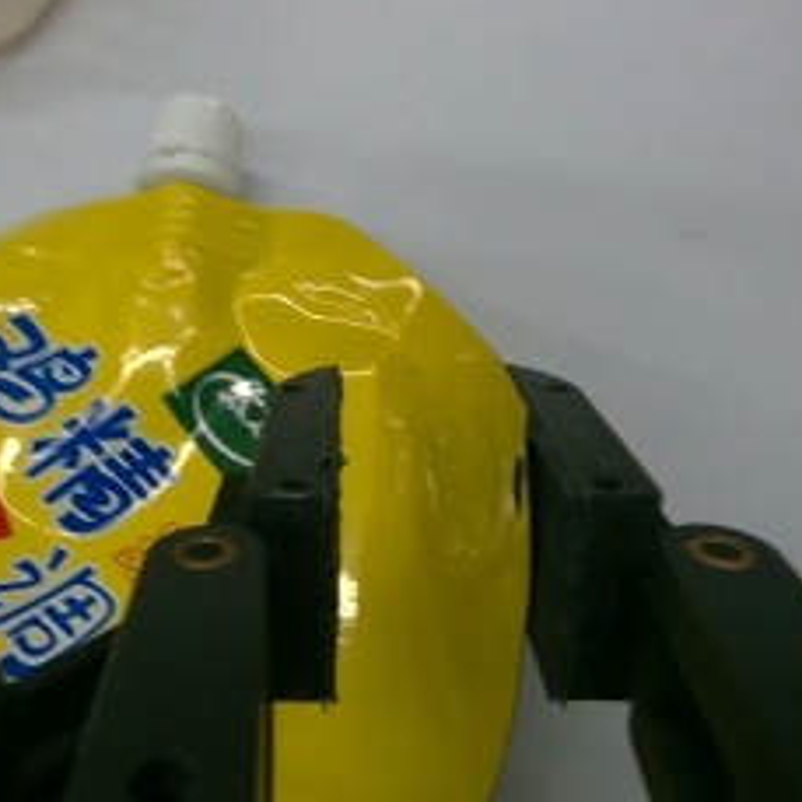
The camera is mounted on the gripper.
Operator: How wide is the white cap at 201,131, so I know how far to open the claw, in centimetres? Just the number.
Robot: 1.8
